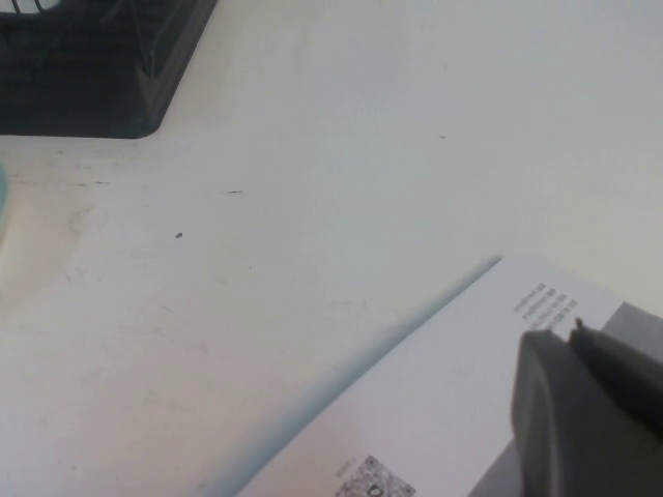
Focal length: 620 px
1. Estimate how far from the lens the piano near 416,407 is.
not in this picture
2. Point to a white printed sheet, then give the depth in centimeters.
444,395, 25.2 cm
3. What is the Euclidean distance between the spot at 588,68 and the spot at 110,224?
about 36.9 cm
4. Camera-to-spot at 615,18 range?
about 55.6 cm
